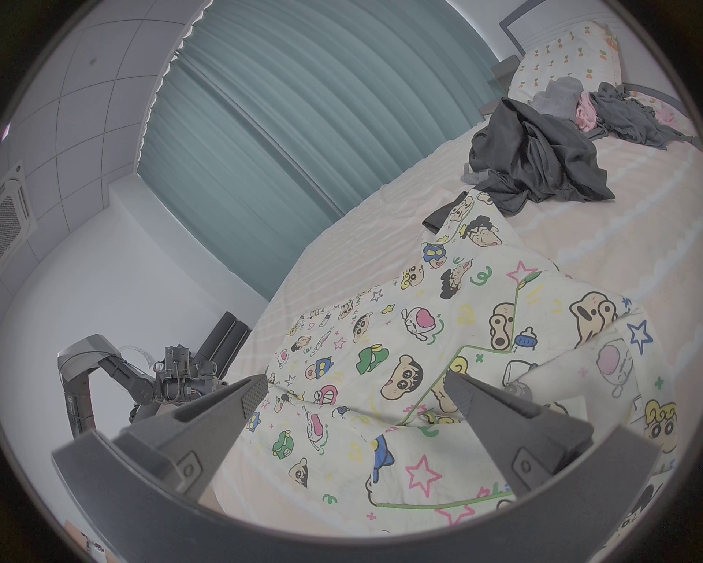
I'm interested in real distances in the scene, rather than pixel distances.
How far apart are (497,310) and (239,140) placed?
193.0cm

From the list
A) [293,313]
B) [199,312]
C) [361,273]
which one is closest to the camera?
[361,273]

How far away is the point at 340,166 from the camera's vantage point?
129.6 cm

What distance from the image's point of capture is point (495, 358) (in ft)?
0.418

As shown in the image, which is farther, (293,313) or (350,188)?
(350,188)

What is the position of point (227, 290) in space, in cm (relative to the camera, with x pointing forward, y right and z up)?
(208.3, -152.3, -9.8)

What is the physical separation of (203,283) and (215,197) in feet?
3.294

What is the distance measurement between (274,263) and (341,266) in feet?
5.452

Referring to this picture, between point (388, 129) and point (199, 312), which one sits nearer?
point (388, 129)

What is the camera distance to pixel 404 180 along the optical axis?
2.748ft

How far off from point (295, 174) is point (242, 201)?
2.060 feet

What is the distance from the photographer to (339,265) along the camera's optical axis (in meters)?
0.613

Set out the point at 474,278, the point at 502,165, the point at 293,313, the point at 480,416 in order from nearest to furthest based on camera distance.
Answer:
the point at 480,416 → the point at 474,278 → the point at 502,165 → the point at 293,313

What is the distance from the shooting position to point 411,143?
3.630ft

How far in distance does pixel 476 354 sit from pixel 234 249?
2.362 meters

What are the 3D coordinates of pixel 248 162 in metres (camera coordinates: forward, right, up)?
(1.337, -0.881, 1.022)

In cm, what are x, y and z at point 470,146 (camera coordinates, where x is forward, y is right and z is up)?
(54.0, 44.9, 51.0)

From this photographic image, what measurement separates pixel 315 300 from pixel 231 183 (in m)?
1.679

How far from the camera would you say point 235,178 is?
1431mm

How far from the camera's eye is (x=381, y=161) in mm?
1224

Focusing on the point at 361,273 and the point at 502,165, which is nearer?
the point at 502,165

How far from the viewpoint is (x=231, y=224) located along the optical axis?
5.740ft

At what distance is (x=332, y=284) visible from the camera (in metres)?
0.535
